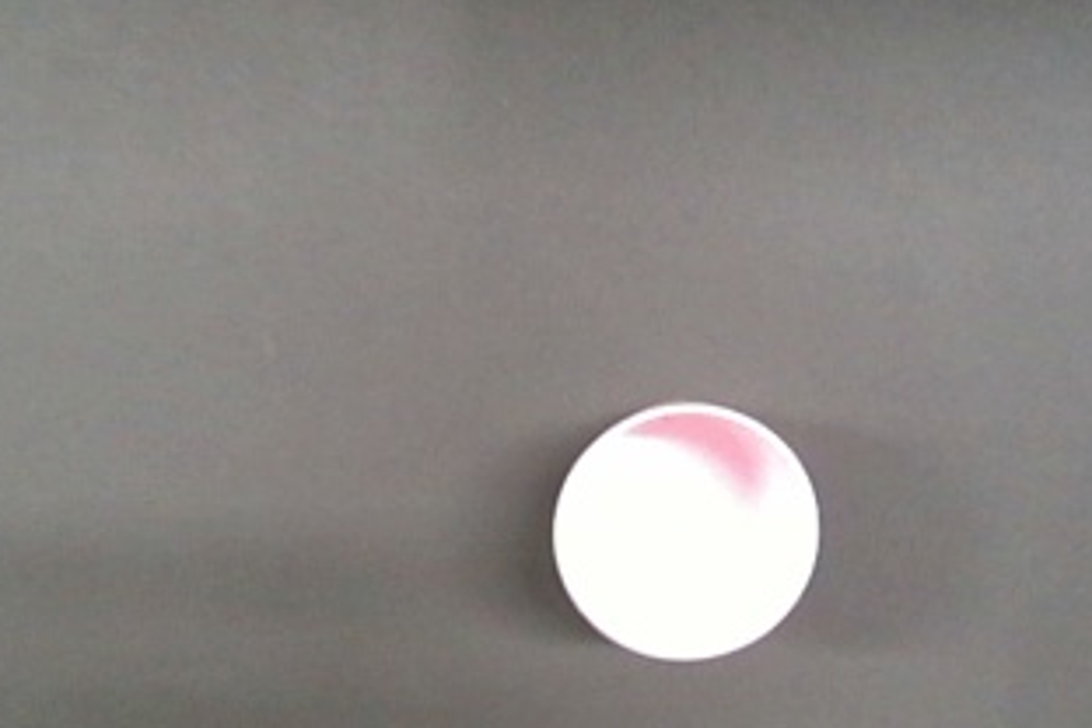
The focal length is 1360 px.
**Question:** How wide is the cup at column 687, row 537 where the fingers would close on it? (in centimetres)
**Answer:** Somewhere near 9.0 cm.

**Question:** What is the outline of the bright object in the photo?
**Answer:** Roughly circular

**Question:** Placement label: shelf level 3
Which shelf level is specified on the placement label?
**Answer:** Level 3

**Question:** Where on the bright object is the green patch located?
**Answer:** The patch is pink, near its upper edge

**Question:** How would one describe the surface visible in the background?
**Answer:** A plain grey surface

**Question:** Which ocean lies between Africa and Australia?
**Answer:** The Indian Ocean lies between Africa and Australia.

